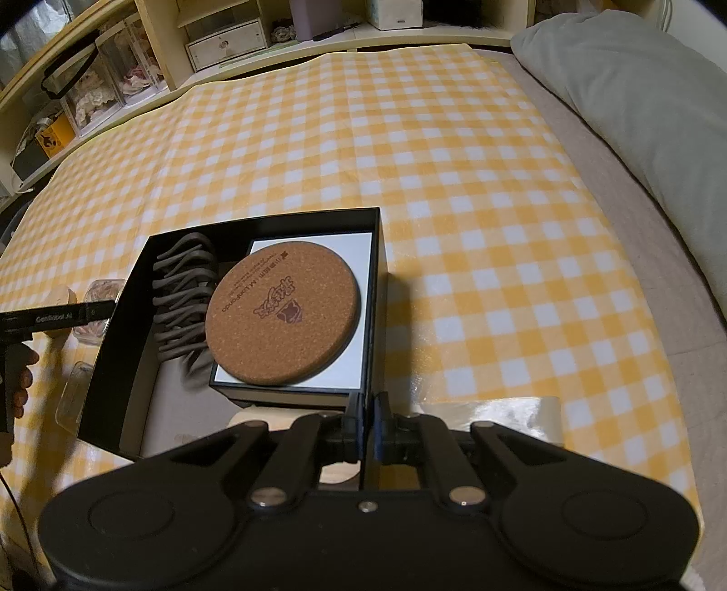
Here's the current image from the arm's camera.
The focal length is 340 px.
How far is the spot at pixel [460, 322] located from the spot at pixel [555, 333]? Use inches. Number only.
2.9
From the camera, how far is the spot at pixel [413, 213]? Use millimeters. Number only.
289
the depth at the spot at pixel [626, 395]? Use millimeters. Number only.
191
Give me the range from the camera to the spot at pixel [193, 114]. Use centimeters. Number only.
42.3
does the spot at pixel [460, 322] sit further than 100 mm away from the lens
Yes
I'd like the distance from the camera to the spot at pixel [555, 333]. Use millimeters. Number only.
224
